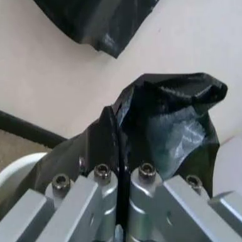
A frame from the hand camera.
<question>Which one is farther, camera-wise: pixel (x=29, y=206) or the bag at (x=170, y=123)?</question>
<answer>The bag at (x=170, y=123).</answer>
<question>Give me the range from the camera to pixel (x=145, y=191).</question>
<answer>3.4 in.</answer>
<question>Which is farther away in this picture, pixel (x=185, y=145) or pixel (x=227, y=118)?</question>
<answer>Pixel (x=227, y=118).</answer>
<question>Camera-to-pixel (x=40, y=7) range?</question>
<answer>12.7 in.</answer>
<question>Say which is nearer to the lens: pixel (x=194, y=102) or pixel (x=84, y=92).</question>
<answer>Pixel (x=194, y=102).</answer>
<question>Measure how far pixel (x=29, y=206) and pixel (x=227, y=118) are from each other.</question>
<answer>37.9 in.</answer>
